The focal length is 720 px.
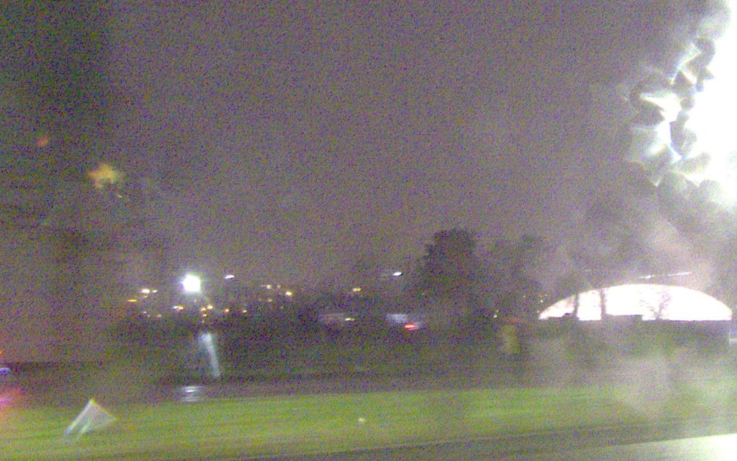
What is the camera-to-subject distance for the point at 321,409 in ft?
31.4

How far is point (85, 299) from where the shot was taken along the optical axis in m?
27.2

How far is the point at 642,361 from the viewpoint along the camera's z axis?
83.1 ft

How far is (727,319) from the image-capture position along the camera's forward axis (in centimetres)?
2888

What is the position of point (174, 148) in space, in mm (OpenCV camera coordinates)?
(-5133, -2085, 21394)

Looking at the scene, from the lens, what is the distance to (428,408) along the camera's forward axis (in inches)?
370

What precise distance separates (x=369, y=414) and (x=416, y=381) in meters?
2.26

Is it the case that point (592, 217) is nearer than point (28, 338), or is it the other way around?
point (28, 338)

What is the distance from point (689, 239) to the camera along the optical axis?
1097 inches

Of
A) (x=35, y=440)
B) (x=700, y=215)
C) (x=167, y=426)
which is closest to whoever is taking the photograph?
(x=35, y=440)

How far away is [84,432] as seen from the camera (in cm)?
826

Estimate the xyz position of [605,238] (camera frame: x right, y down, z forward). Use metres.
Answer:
(9.75, 0.21, 28.59)

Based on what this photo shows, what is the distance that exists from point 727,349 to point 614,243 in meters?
9.85

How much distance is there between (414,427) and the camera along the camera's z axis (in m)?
7.70

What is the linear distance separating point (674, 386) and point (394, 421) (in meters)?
6.01

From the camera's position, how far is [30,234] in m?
26.9

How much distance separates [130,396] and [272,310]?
41.5 meters

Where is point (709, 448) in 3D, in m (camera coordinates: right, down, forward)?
(3.73, 2.29, 7.20)

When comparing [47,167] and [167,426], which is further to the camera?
[47,167]

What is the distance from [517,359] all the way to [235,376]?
972 cm

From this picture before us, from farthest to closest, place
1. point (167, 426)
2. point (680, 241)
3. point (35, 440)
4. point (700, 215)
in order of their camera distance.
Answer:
1. point (680, 241)
2. point (700, 215)
3. point (167, 426)
4. point (35, 440)

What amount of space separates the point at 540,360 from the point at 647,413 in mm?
15877

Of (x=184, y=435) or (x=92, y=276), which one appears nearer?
(x=184, y=435)
